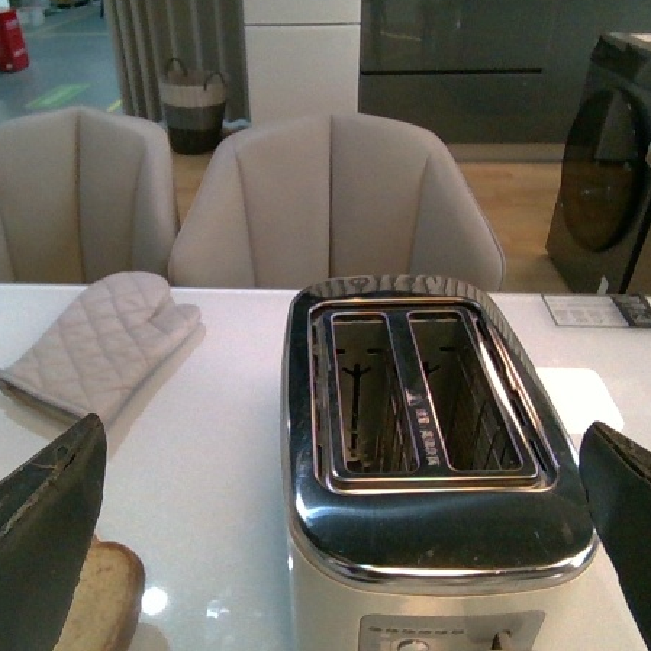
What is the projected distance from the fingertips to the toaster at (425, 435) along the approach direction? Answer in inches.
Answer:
6.4in
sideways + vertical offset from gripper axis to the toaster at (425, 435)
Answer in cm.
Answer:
6.3cm right / 14.7cm down
